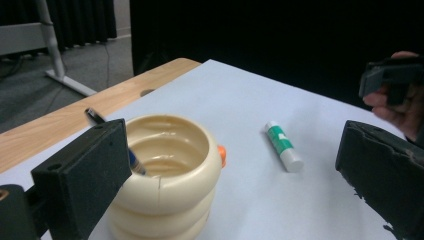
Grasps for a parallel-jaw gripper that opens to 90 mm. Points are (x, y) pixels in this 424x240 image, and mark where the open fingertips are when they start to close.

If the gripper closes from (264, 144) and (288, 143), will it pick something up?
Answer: Yes

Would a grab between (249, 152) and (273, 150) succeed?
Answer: No

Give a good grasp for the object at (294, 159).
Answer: [[259, 144], [296, 146]]

